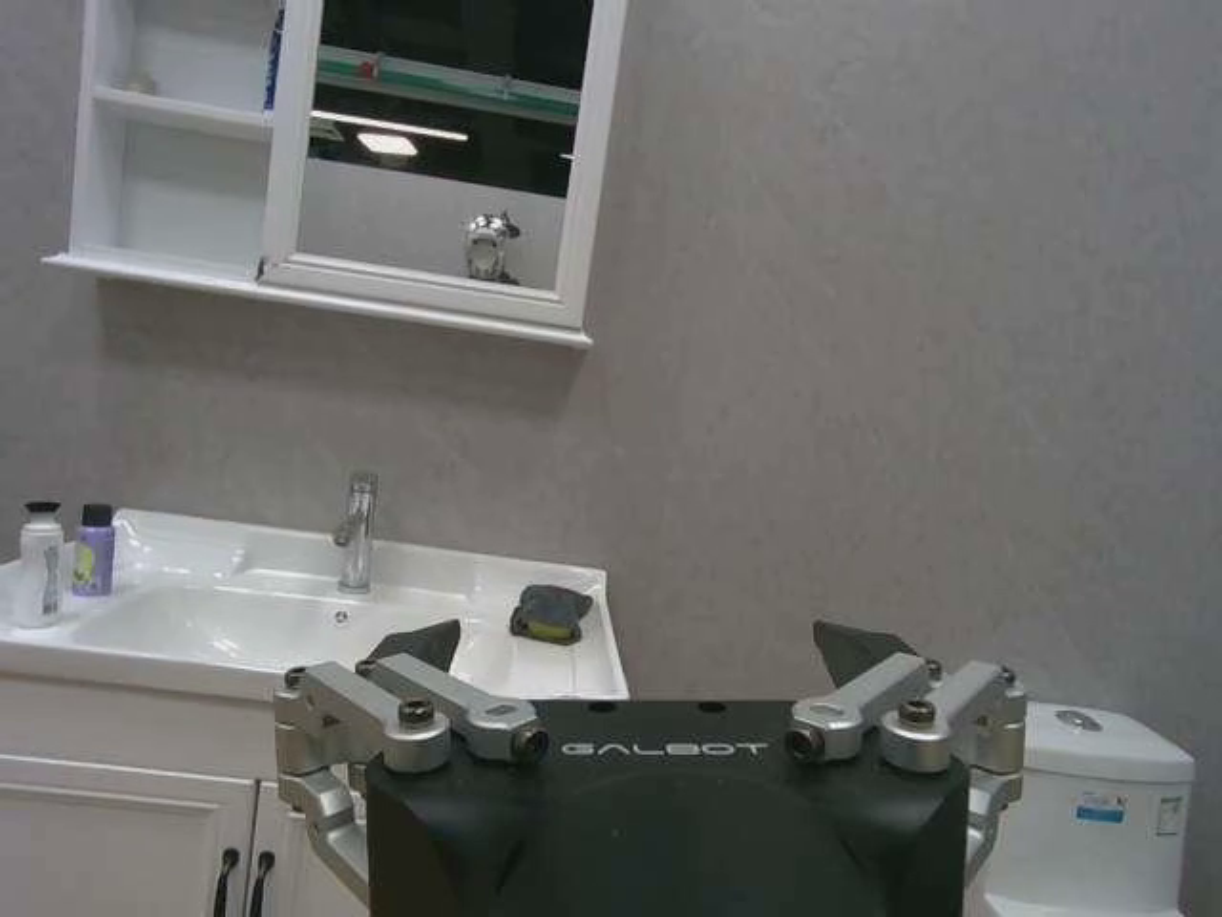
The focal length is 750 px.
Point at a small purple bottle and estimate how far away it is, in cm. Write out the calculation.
Pixel: (94, 551)
Opposite edges: (92, 595), (96, 506)
Size in the image = sqrt((96 - 92)^2 + (595 - 506)^2) = 89 px
Actual size ≈ 11.4 cm
Depth = focal length * actual size / size in the image = 750 * 11.4 / 89 = 96.1 cm
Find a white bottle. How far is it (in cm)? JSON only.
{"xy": [39, 562], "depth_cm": 82.7}
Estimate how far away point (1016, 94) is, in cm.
110.7
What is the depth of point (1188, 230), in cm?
113.9
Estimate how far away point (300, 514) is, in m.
1.162
